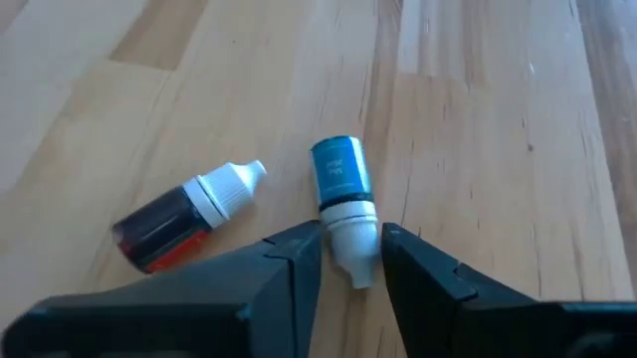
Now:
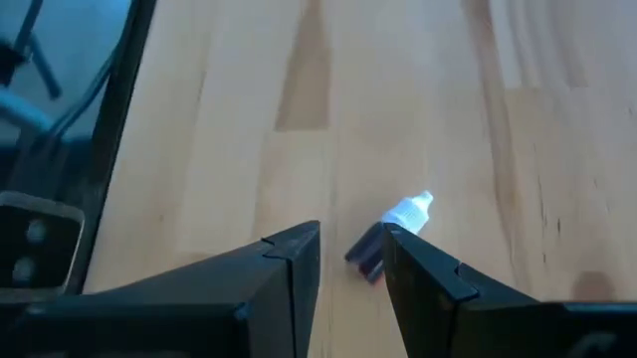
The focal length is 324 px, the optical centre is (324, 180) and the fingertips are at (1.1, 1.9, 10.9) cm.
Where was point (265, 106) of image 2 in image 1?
[107, 29]
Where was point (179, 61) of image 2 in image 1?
out of view
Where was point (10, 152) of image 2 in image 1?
out of view
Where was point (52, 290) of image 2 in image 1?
out of view
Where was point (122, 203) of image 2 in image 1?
out of view
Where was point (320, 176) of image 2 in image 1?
[144, 122]
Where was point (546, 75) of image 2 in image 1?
[446, 67]
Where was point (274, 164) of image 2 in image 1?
[89, 97]
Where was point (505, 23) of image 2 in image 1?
[416, 7]
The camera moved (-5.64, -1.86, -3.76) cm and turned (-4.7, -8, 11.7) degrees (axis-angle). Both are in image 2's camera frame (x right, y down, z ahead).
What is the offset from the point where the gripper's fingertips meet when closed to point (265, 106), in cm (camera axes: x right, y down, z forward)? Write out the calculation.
In image 1: (107, 29)
Lens distortion: small
Without the rotation = (107, 29) rotated by (4.7, 8, -11.7) degrees = (134, 51)
Parallax in x = 134 - 265 = -131 px
Pixels from centre = 134 - 324 = -190 px
Depth = (focal length × move right - pixels from centre × move ahead) / parallax = (324 × (-5.64) - (-190) × (-3.76)) / (-131) = (-1827.36 - 714.4) / (-131) = -2541.76 / (-131) = 19.4 cm
Right of the camera = (x - centre x) × depth / focal length = (265 - 324) × 19.4 / 324 = -3.5 cm
Down from the camera = (y - centre y) × depth / focal length = (106 - 180) × 19.4 / 324 = -4.4 cm
Offset = (right, down, depth) - fingertips = (-3.5, -4.4, 19.4) - (1.1, 1.9, 10.9) = (-4.6, -6.3, 8.5) cm
Between the fingers? no
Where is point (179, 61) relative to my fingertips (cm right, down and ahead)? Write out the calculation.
In image 1: out of view, so can't triangulate
Depth ≈ 21.7 cm
Right of the camera ≈ -9.8 cm
Down from the camera ≈ -8.1 cm
Offset = (right, down, depth) - fingertips = (-9.8, -8.1, 21.7) - (1.1, 1.9, 10.9) = (-10.9, -10.0, 10.8) cm
Between the fingers? no
